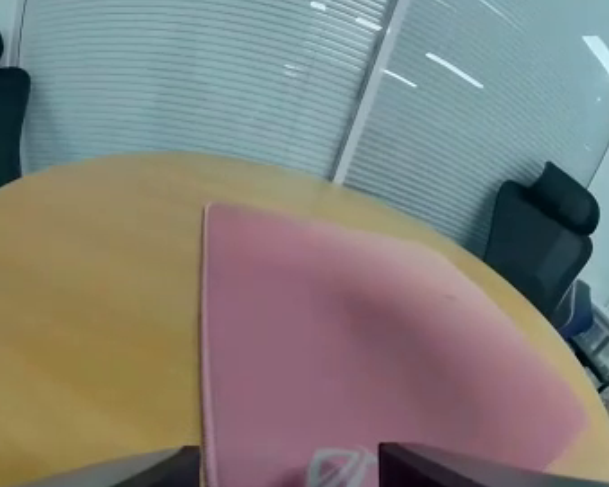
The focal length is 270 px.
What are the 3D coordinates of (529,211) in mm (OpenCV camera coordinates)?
(857, -169, 918)

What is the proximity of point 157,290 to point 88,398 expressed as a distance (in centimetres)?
9.9

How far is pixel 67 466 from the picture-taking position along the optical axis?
63 millimetres

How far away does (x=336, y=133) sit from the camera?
838 mm

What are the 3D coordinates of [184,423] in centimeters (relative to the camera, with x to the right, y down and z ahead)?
(-5.9, 8.5, 10.4)

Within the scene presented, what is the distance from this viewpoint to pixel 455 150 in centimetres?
89.1

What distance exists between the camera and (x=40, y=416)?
0.250 feet

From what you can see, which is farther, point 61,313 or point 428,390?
point 428,390

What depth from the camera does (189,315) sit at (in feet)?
0.569

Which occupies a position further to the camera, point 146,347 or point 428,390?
point 428,390

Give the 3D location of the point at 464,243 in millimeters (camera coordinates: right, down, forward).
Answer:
(649, -24, 1049)

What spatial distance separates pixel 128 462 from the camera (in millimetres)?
46

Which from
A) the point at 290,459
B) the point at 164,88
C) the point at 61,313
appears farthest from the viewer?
the point at 164,88

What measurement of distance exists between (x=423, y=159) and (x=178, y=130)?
76.3 centimetres

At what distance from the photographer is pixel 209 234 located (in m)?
0.293

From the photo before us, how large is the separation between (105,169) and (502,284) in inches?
32.46

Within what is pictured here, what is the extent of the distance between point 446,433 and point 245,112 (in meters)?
0.848

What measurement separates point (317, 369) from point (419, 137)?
90.0 centimetres

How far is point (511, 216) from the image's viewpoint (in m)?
0.921

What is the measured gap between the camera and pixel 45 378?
9.4 cm

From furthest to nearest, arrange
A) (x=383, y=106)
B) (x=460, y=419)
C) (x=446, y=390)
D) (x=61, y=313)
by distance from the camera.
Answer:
(x=383, y=106), (x=446, y=390), (x=460, y=419), (x=61, y=313)

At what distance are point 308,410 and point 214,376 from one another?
57mm

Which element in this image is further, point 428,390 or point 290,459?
point 428,390
